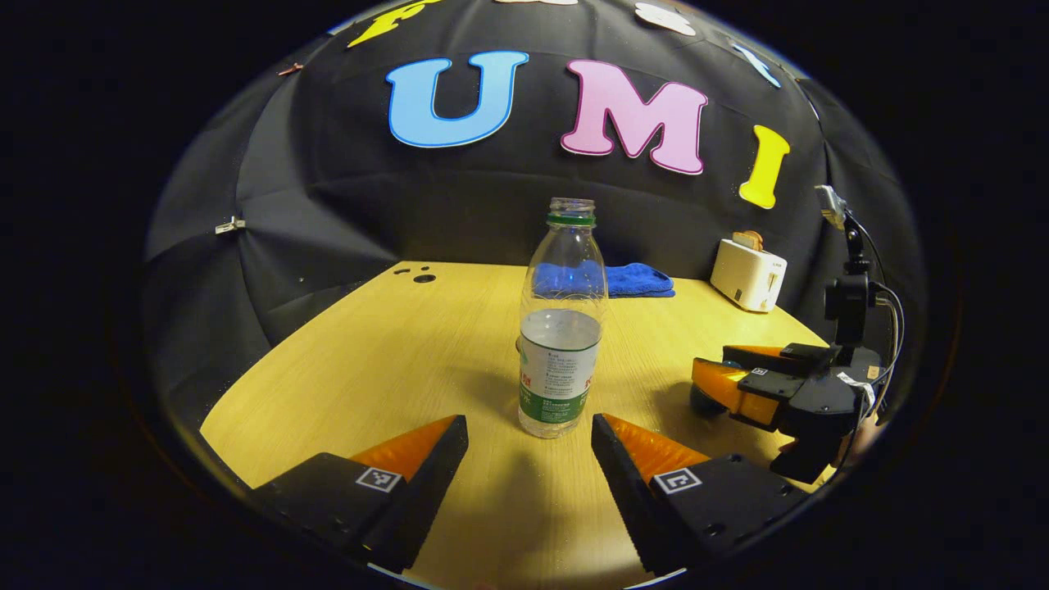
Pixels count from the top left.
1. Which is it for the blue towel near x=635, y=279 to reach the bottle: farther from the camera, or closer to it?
Closer
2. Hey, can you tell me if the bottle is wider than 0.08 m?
No
